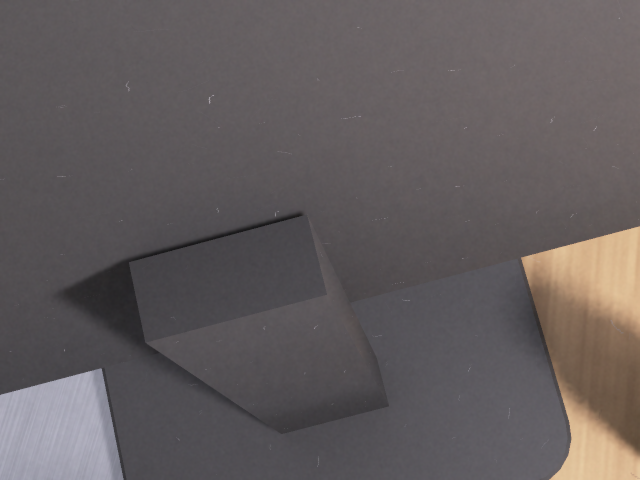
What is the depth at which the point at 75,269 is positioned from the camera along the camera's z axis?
0.382 metres

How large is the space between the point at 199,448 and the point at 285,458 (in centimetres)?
4.3

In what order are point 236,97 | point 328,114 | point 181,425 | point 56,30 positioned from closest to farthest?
point 56,30 < point 236,97 < point 328,114 < point 181,425

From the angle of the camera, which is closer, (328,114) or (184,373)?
(328,114)

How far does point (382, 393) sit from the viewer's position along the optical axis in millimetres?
591

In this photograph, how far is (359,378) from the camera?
530 millimetres

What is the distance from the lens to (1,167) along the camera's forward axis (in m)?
0.293

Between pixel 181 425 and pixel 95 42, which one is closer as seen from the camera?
pixel 95 42

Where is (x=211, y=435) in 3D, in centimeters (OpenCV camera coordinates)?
(-5.4, 9.7, 64.0)

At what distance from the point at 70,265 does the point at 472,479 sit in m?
0.303

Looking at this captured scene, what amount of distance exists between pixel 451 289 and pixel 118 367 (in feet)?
0.568

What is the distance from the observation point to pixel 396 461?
626 mm

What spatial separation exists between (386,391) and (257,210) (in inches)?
11.13

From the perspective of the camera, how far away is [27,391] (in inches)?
26.26

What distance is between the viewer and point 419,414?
2.067ft

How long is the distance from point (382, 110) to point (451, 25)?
0.143ft

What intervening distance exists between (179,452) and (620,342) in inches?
8.89

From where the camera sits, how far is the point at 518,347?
2.075 ft

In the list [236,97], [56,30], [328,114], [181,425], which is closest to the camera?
[56,30]

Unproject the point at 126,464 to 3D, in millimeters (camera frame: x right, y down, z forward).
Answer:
(-96, 112, 641)

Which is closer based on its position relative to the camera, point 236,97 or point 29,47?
point 29,47

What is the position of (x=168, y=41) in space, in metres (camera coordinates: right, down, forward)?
(-0.030, -0.039, 0.252)

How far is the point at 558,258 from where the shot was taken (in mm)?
653
